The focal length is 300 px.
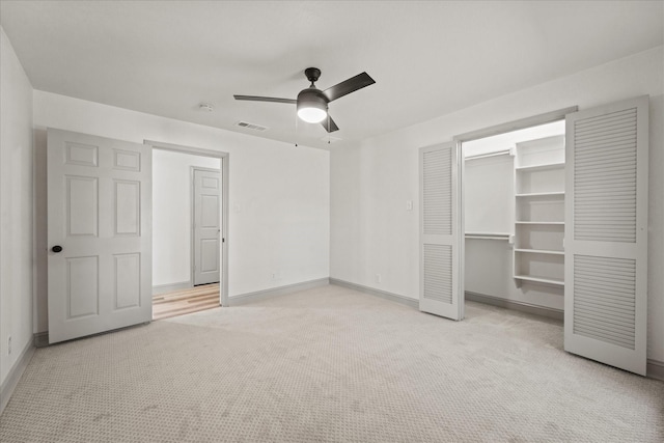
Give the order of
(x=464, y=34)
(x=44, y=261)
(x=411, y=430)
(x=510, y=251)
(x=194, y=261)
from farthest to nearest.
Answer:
(x=194, y=261) > (x=510, y=251) > (x=44, y=261) > (x=464, y=34) > (x=411, y=430)

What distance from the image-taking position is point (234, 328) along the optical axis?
347 centimetres

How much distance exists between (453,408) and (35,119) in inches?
179

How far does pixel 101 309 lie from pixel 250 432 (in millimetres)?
2513

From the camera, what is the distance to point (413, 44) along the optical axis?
89.1 inches

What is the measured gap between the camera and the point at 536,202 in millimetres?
4004

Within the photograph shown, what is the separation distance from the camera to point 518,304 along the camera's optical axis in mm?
4086

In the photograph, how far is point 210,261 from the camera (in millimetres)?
5832

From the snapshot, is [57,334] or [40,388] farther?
[57,334]

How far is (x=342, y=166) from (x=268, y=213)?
1.62 m

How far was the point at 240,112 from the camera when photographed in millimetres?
3666

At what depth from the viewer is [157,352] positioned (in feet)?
9.28

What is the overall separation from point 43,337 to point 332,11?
3.96 m

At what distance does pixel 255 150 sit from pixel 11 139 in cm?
275

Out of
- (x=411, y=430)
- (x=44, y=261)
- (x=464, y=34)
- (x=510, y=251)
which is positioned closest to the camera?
(x=411, y=430)

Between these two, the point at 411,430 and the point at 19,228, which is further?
the point at 19,228

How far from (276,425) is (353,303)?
2.69 metres

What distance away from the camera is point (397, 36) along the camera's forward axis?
2176mm

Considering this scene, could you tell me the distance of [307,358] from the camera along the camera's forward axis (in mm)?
2693

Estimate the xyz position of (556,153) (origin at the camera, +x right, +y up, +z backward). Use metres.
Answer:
(2.85, 0.87, -3.80)

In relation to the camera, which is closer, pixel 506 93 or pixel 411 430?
pixel 411 430

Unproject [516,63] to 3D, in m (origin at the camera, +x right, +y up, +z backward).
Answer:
(1.58, 1.36, -2.58)

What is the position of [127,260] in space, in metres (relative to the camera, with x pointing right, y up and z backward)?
(-2.35, -0.45, -3.43)
